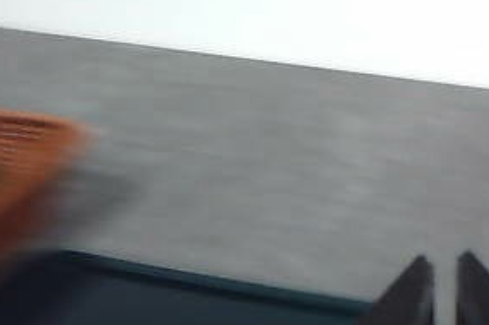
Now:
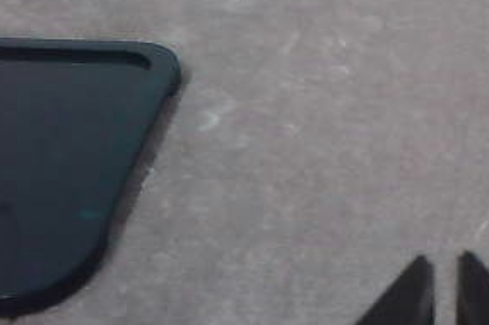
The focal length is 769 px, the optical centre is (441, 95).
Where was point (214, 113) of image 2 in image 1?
out of view
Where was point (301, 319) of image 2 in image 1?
out of view
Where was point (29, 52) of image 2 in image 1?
[321, 305]
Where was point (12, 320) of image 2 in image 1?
out of view
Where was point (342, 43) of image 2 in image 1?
out of view
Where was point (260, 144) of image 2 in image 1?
out of view
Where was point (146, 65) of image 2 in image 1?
out of view
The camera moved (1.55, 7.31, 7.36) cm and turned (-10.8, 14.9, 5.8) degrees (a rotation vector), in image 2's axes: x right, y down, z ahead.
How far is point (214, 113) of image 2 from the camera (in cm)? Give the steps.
Match in image 1: out of view, so can't triangulate
Depth ≈ 34.9 cm
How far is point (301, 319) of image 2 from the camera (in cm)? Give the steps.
Match in image 1: out of view, so can't triangulate
Depth ≈ 25.8 cm
